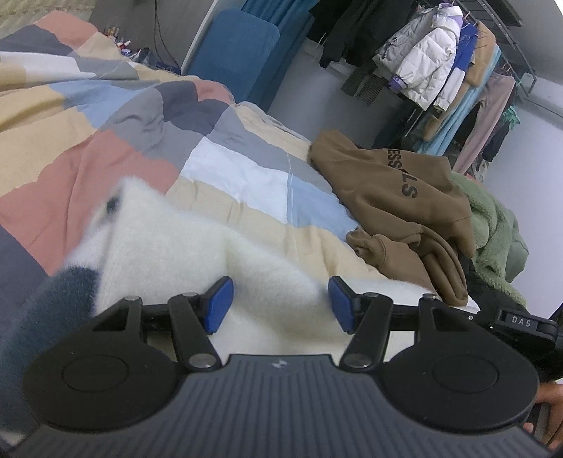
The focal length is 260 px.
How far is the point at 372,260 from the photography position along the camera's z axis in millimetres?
416

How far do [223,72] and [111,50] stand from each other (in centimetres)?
82.0

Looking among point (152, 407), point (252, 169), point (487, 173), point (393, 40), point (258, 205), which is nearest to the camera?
point (152, 407)

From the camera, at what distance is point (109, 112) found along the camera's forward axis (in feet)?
1.159

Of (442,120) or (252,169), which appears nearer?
(252,169)

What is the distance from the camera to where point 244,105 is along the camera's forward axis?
0.748 metres

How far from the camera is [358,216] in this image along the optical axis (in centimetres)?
51.6

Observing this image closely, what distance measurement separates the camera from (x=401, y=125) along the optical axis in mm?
1566

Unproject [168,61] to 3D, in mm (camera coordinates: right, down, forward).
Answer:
(-630, -884, 1161)

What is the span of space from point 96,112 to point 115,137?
8.1 centimetres

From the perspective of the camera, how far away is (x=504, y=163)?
1678 mm

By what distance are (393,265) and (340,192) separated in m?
0.216

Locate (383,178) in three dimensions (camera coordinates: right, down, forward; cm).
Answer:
(22.7, -9.6, 55.3)

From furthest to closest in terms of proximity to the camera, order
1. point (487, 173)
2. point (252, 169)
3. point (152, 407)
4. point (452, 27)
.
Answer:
1. point (487, 173)
2. point (452, 27)
3. point (252, 169)
4. point (152, 407)

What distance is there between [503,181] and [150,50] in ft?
9.095

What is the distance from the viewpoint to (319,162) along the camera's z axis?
2.139 feet

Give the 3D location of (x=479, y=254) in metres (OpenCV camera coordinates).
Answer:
(0.579, 0.096, 0.607)

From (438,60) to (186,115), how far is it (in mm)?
1319

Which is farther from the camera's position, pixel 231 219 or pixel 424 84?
pixel 424 84

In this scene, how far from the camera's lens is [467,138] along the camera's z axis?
4.706ft

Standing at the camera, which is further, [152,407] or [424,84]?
[424,84]

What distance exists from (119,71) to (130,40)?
37.77 inches

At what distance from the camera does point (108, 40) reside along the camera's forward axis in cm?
48.2
